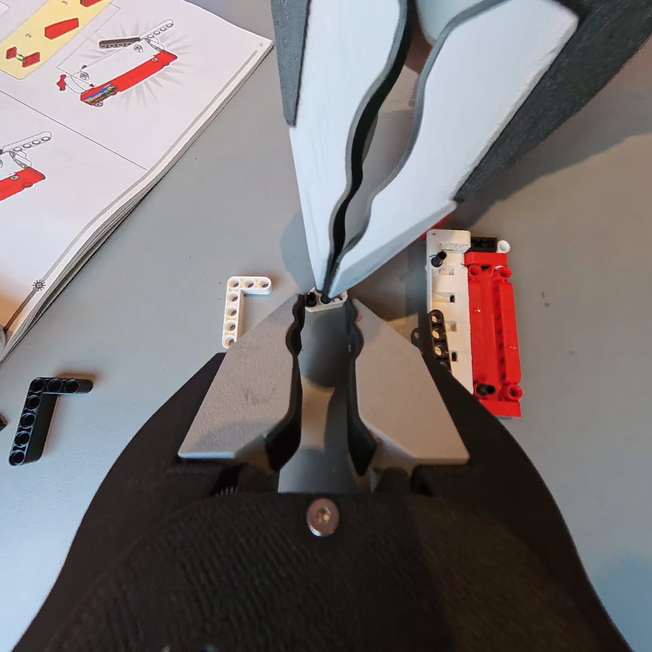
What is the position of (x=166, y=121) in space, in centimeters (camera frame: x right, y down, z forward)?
(-10.4, -13.3, 17.8)

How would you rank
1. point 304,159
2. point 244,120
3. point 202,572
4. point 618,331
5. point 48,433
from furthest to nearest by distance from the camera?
point 244,120, point 618,331, point 48,433, point 304,159, point 202,572

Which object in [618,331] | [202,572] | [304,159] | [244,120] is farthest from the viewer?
[244,120]

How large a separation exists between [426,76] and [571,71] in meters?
0.032

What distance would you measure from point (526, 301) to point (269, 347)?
0.151 m

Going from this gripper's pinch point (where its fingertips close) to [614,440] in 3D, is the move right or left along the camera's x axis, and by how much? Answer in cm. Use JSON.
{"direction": "right", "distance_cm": 15.0}

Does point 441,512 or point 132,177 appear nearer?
point 441,512

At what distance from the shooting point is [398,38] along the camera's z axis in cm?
6.9

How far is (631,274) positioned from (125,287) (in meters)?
0.296

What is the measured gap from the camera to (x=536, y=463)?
0.138 metres

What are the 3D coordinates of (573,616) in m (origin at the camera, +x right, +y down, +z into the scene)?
(0.037, 0.043, 0.041)

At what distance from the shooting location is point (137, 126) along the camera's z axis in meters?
0.175

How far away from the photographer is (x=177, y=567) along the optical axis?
0.044m

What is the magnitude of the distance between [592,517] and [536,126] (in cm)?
17.5

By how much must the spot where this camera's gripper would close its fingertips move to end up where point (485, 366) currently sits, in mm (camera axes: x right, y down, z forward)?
(83, 36, -10)

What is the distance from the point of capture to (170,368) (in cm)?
14.3

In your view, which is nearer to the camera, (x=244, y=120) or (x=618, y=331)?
(x=618, y=331)

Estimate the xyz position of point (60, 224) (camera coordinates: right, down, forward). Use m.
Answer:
(-0.146, -0.056, 0.150)

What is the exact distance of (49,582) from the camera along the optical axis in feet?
0.392

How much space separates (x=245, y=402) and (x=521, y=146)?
0.333 ft

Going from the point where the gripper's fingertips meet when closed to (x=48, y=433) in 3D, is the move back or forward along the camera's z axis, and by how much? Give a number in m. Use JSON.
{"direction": "back", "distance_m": 0.019}

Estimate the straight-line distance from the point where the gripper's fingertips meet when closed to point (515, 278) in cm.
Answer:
11.4

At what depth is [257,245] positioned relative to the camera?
0.161 m

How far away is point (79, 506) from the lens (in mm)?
127

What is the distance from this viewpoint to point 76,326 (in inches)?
5.76

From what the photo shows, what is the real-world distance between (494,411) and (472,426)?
8.1 centimetres
